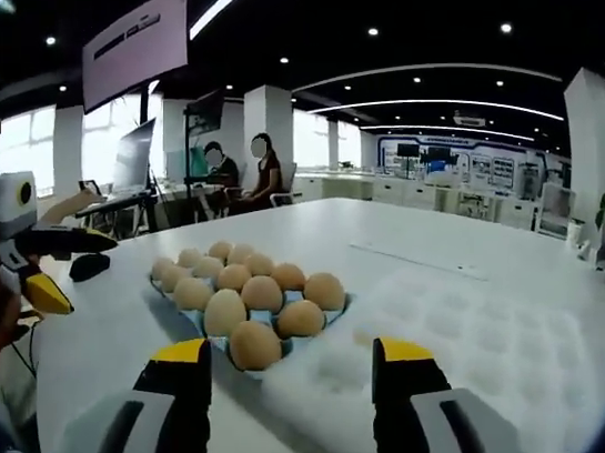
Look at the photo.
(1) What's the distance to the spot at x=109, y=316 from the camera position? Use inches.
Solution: 8.3 in
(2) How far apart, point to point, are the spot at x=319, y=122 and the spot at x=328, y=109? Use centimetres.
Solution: 47.6 cm
